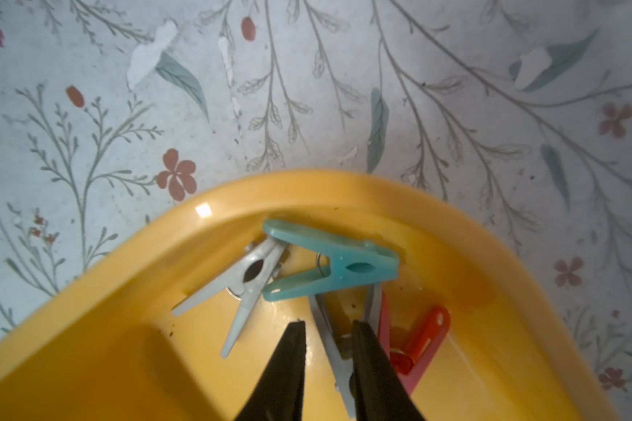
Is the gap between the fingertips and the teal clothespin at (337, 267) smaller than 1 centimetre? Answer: Nope
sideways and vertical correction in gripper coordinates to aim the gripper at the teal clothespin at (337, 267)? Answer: Right: 0.3 centimetres and up: 2.3 centimetres
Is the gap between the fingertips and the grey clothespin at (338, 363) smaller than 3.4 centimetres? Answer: Yep
